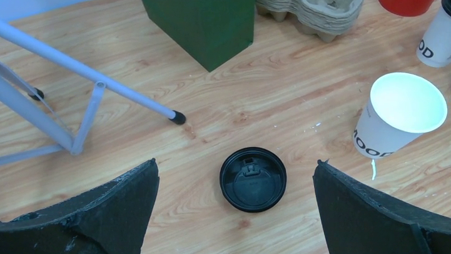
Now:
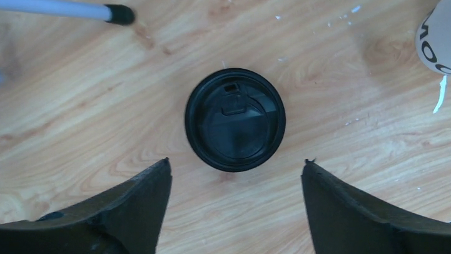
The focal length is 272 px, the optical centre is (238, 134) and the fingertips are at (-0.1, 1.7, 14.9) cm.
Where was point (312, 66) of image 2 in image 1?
[297, 152]
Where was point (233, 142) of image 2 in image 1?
[251, 194]
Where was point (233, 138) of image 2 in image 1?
[251, 191]
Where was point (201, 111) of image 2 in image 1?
[228, 175]
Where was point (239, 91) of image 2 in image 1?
[254, 163]
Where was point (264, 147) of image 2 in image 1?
[272, 198]
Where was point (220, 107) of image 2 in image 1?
[242, 172]
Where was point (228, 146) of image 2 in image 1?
[247, 197]
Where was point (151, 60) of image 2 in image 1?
[192, 146]
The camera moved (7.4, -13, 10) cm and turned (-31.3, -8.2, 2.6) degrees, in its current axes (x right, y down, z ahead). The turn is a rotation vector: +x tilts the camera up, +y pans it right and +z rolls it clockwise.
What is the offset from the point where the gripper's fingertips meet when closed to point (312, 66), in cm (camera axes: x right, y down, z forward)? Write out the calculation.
Same point in image 1: (297, 152)
Lens distortion: small
Without the rotation = (297, 152) rotated by (31.3, 8.2, -2.6) degrees = (348, -15)
Parallax in y = -15 - 66 = -81 px
Pixels from centre = -15 - 134 = -149 px
Depth = (focal length * move down - pixels from centre * move ahead) / parallax = (272 * (-13) - (-149) * 10) / (-81) = (-3536 - (-1490)) / (-81) = -2046 / (-81) = 25.3 cm
Right of the camera = (x - centre x) * depth / focal length = (312 - 238) * 25.3 / 272 = 6.9 cm
Down from the camera = (y - centre y) * depth / focal length = (66 - 134) * 25.3 / 272 = -6.3 cm
From the fingertips = (right, down, depth) - fingertips = (6.9, -6.3, 25.3) - (-0.1, 1.7, 14.9) = (7.0, -8.0, 10.4) cm
Would closing now pinch that exact spot? no
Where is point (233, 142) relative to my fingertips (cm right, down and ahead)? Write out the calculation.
Same point in image 1: (251, 194)
Lens distortion: small
Without the rotation = (251, 194) rotated by (31.3, 8.2, -2.6) degrees = (292, 39)
Parallax in y = 39 - 142 = -103 px
Pixels from centre = 39 - 134 = -95 px
Depth = (focal length * move down - pixels from centre * move ahead) / parallax = (272 * (-13) - (-95) * 10) / (-103) = (-3536 - (-950)) / (-103) = -2586 / (-103) = 25.1 cm
Right of the camera = (x - centre x) * depth / focal length = (233 - 238) * 25.1 / 272 = -0.5 cm
Down from the camera = (y - centre y) * depth / focal length = (142 - 134) * 25.1 / 272 = 0.7 cm
From the fingertips = (right, down, depth) - fingertips = (-0.5, 0.7, 25.1) - (-0.1, 1.7, 14.9) = (-0.4, -1.0, 10.2) cm
Would closing now pinch that exact spot? no
